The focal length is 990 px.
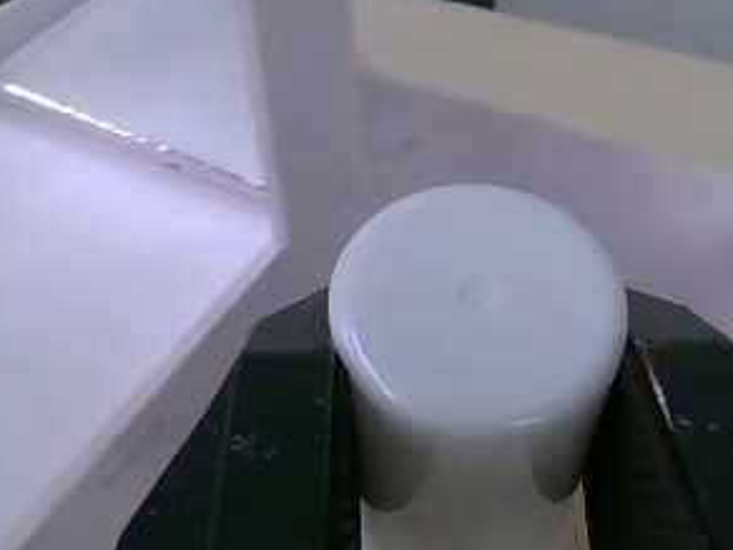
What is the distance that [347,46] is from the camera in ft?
0.819

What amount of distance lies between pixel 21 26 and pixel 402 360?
1.052 feet

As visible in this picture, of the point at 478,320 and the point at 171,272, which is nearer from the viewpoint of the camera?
the point at 478,320

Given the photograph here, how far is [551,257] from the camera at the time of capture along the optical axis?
8.5 cm

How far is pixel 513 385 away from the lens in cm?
7.7

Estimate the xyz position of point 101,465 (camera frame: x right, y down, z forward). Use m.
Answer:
(-0.058, 0.041, 0.219)

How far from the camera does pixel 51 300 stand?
0.259 meters

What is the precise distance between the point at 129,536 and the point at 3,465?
0.554 ft

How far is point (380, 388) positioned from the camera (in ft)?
0.254

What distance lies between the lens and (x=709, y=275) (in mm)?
282

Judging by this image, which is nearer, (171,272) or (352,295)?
(352,295)

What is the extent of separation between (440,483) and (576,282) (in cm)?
2.0

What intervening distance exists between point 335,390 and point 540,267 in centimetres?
2.1

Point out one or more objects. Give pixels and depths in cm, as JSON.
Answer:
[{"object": "white cap", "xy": [473, 305], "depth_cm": 8.2}]

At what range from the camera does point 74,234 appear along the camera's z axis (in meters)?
0.278

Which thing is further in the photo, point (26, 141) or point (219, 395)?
point (26, 141)

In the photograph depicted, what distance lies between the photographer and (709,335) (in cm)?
8.1

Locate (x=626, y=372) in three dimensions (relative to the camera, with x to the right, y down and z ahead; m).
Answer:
(0.021, 0.008, 0.080)
